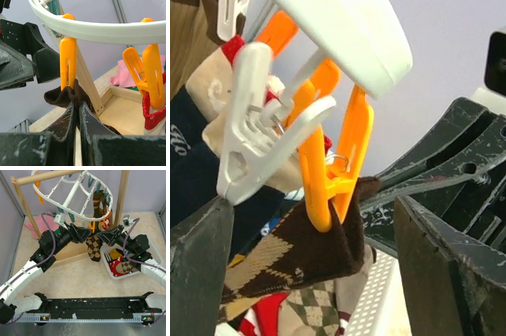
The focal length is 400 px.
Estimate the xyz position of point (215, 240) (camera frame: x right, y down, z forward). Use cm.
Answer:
(-3.8, 2.2, 12.2)

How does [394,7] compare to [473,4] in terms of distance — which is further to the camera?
[394,7]

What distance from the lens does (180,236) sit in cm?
10.0

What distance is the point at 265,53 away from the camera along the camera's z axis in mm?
124

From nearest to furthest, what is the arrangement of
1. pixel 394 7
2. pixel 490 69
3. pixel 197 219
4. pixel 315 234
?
pixel 197 219 → pixel 315 234 → pixel 490 69 → pixel 394 7

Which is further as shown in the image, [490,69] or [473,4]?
[473,4]

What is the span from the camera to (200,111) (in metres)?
0.29

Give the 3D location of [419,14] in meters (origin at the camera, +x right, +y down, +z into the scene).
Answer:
(0.147, -0.281, 0.732)

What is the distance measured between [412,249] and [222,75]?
210 millimetres

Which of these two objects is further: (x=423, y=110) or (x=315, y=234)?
(x=423, y=110)

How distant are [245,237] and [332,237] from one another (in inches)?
4.84

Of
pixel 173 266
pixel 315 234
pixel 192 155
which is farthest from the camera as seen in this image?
pixel 192 155

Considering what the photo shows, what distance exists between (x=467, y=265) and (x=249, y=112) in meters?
0.08

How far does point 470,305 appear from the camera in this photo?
8.0cm

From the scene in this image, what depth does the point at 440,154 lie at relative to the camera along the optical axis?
235mm

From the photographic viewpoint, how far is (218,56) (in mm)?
281

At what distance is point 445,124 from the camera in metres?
0.25

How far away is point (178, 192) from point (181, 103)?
0.07 meters

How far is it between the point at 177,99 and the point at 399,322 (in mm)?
528

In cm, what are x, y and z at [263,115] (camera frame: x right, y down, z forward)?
(-2.5, -1.7, 13.0)

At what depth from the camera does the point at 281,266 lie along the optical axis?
0.564 feet

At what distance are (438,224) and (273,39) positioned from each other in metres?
0.18

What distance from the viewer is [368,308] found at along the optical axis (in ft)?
1.76
